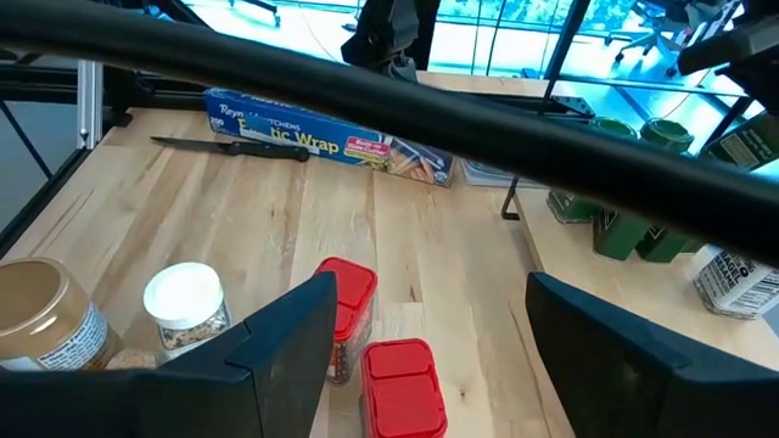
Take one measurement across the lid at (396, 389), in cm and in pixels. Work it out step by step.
Physical size ≈ 4.7 cm
Edge pixels: (365, 393), (439, 386)
Apparent size = √((439 - 365)² + (393 - 386)²) = 74 px
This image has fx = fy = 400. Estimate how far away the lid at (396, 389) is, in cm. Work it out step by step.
Distance = focal length · physical size / apparent size = 400 · 4.7 / 74 = 25.4 cm
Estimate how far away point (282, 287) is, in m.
0.386
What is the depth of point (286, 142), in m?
0.538
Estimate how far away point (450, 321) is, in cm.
37.7
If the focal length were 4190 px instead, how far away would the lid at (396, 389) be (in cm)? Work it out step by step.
Distance = focal length · physical size / apparent size = 4190 · 4.7 / 74 = 266.1 cm
